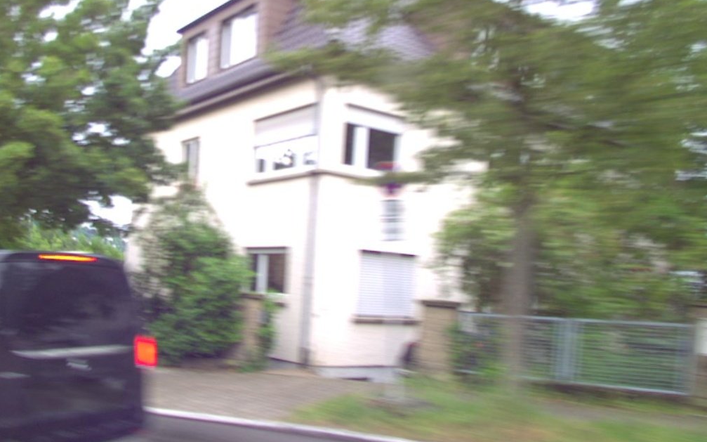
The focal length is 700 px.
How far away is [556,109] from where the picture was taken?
7528mm

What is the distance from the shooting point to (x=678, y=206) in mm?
7596

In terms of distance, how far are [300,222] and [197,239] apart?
2295 millimetres

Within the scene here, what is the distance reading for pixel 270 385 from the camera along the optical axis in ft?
38.1

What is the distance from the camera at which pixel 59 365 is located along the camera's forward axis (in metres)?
4.85

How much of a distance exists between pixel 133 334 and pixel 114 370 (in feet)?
1.13

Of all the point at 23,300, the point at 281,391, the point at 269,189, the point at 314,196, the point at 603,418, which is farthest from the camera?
the point at 269,189

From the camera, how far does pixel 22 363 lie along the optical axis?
459 centimetres

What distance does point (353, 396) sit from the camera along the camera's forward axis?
31.7 feet

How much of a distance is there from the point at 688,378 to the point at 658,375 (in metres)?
0.62

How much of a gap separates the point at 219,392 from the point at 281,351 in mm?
4701

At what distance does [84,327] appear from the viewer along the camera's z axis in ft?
16.8

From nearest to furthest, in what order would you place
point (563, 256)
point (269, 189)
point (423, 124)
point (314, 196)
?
point (423, 124) → point (563, 256) → point (314, 196) → point (269, 189)

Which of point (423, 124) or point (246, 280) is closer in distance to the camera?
point (423, 124)

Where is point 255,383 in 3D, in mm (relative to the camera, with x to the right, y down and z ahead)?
(-1686, 2717, 11826)

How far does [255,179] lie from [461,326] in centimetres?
718

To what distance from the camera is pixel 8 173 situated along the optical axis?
10055mm

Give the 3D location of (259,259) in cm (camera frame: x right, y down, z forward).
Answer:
(-224, 88, 1655)

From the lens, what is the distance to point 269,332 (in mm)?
13681

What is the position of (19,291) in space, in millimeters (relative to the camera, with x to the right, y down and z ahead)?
(-2371, 470, 4668)

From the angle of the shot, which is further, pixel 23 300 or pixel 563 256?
pixel 563 256

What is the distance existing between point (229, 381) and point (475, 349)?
4.28 metres
